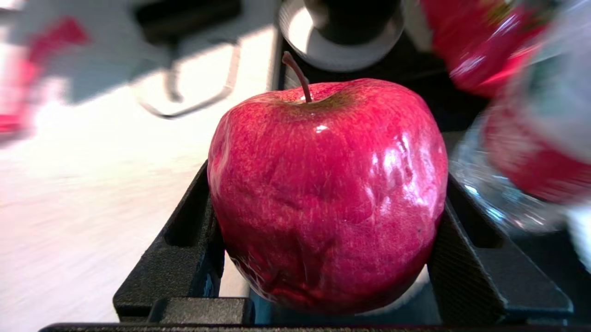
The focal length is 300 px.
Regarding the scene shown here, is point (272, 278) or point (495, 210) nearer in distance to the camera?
point (272, 278)

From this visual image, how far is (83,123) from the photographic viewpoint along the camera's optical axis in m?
0.27

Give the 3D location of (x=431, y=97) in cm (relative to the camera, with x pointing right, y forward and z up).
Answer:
(10.3, 22.6, 5.2)

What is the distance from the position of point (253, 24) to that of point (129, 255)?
0.764 ft

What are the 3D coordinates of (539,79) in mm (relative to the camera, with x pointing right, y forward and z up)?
(82, 99, 29)

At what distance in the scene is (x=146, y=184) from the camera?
236mm

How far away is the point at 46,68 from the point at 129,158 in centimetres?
15.2

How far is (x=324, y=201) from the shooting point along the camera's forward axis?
65 mm

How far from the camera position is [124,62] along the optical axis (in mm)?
293

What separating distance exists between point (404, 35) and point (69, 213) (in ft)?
0.99

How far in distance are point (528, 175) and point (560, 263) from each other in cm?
9.3

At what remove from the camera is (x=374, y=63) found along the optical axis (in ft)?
0.79

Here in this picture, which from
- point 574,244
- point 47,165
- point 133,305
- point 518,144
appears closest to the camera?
point 133,305

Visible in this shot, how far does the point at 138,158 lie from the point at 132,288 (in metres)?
0.21

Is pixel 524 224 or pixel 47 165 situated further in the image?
pixel 47 165

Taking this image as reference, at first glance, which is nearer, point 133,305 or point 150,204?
point 133,305

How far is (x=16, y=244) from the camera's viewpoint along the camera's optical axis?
216mm

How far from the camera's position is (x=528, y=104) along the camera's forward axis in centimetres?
10.5

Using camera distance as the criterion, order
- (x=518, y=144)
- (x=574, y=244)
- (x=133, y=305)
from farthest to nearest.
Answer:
(x=574, y=244) → (x=518, y=144) → (x=133, y=305)

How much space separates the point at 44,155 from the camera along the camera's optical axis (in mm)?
251

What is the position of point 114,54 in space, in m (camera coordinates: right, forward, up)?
(-0.182, 0.299, 0.112)

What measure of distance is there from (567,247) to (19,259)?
1.167 feet

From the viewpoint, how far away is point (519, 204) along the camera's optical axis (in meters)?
0.14
